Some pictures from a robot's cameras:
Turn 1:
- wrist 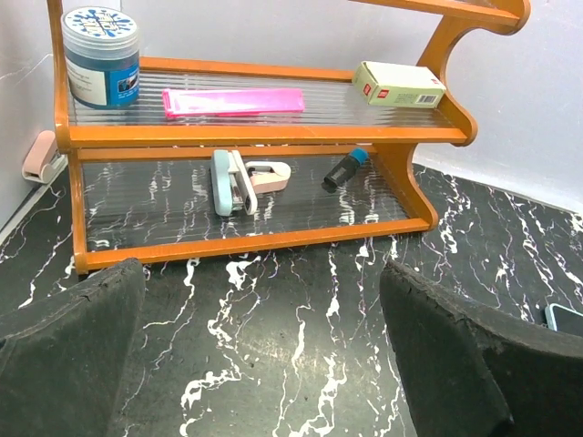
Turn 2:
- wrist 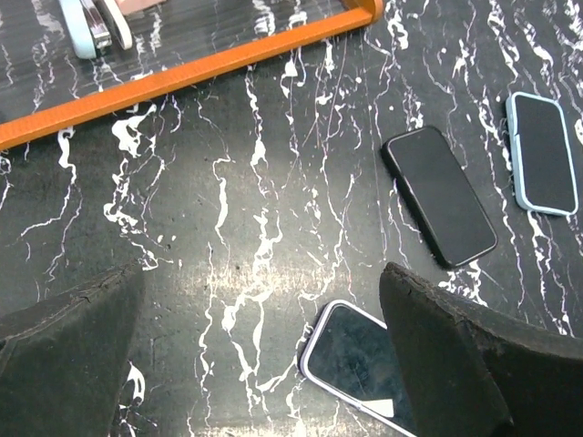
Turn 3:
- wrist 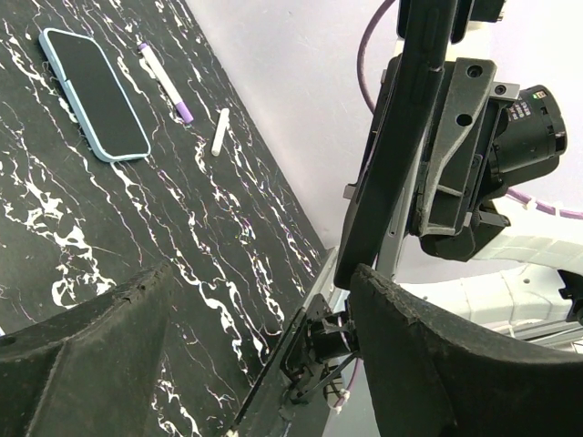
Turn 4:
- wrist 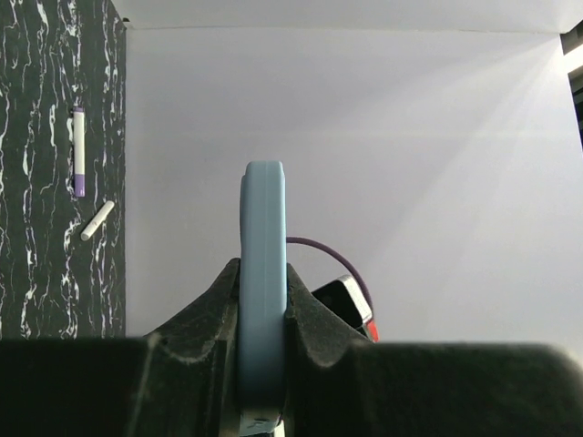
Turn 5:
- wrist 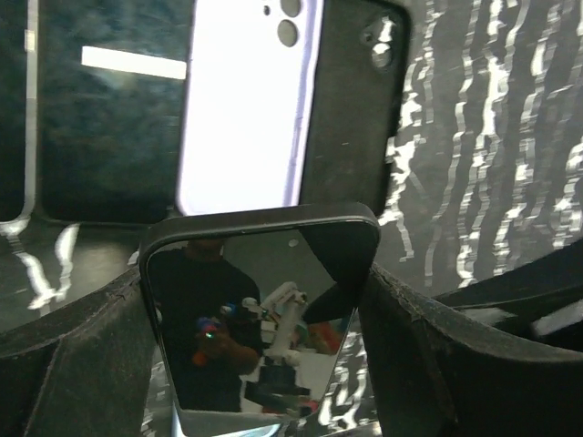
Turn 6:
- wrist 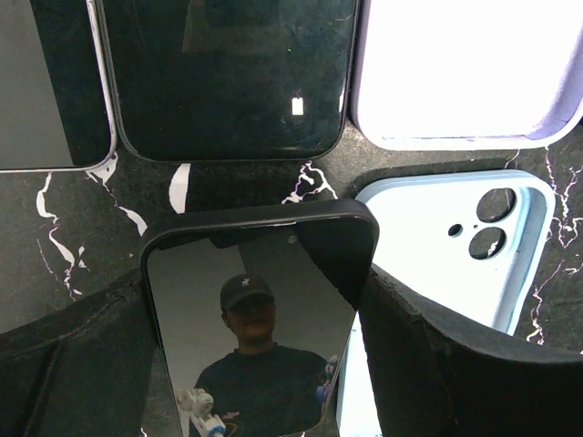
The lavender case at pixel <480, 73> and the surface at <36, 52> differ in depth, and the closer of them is the surface at <36, 52>.
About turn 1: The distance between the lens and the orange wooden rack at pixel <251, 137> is 15.5 inches.
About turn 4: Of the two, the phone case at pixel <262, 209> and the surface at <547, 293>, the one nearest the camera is the phone case at pixel <262, 209>.
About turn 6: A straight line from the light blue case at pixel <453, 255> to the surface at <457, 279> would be 0.5 inches long.
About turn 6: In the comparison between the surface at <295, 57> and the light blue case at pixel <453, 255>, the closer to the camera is the surface at <295, 57>.
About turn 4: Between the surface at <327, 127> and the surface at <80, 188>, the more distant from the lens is the surface at <327, 127>.
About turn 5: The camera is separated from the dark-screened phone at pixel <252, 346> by 5.7 inches.
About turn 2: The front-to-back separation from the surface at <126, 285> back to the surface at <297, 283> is 9.3 inches.
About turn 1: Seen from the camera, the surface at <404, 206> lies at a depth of 25.0 inches.
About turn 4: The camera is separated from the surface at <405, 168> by 33.1 inches.
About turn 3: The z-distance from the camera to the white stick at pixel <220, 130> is 24.6 inches.
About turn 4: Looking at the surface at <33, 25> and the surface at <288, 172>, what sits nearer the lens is the surface at <33, 25>.
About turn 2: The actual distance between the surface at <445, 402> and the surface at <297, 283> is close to 10.5 inches.
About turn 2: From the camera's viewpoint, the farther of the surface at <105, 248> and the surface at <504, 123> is the surface at <504, 123>.
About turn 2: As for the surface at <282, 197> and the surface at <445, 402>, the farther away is the surface at <282, 197>.
